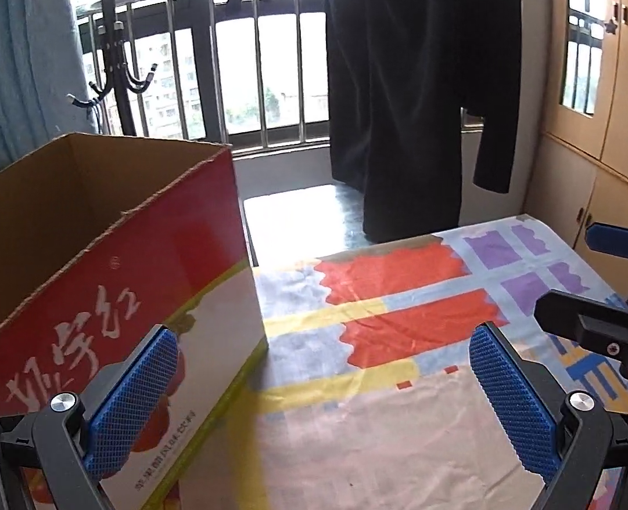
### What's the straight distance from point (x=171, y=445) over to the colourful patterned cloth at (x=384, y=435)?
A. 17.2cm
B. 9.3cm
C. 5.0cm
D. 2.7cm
A.

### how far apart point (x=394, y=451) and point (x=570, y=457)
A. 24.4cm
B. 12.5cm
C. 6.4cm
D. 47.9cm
A.

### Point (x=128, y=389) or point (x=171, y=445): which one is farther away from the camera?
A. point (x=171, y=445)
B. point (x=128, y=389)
A.

